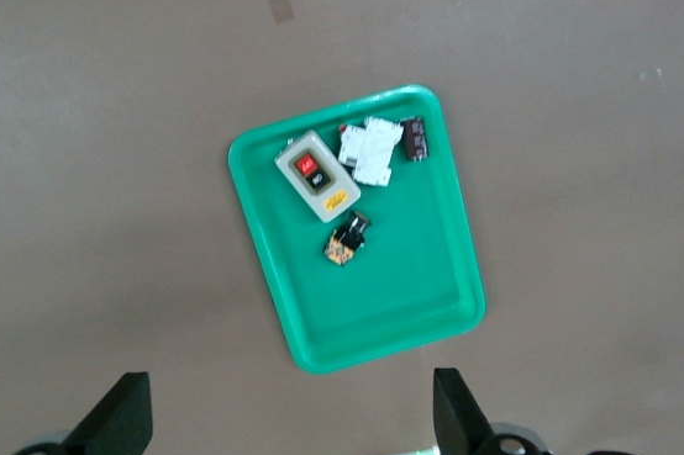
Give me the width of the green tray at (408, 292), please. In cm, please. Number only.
26.6
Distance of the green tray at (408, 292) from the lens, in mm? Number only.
642
